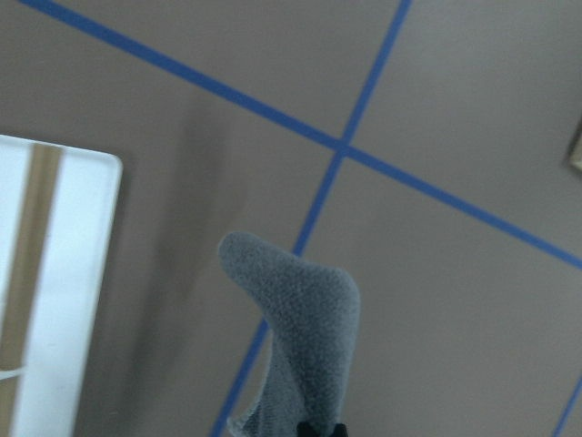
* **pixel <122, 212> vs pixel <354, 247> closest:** pixel <122, 212>
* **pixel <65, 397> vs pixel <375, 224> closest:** pixel <65, 397>
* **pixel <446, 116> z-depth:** 0.397 meters
